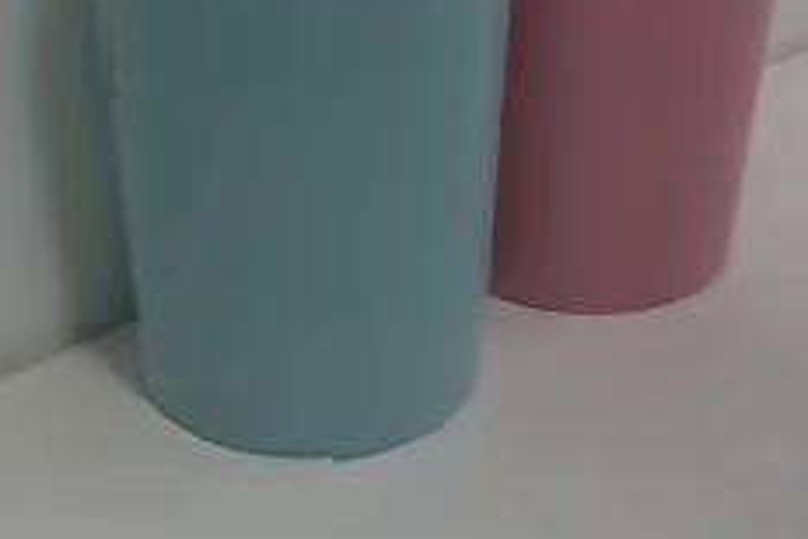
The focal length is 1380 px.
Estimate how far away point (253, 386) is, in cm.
55.0
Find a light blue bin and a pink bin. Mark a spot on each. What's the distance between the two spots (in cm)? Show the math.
Light blue bin: pixel (306, 124), depth ≈ 48.3 cm
Pink bin: pixel (620, 26), depth ≈ 56.8 cm
Offset across the image ≈ 14.3 cm
Depth offset = 56.8 − 48.3 = 8.5 cm
Distance = √(offset across the image² + depth offset²) = √(14.3² + 8.5²) = 16.6 cm
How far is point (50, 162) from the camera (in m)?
0.597
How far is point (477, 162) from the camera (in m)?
0.530
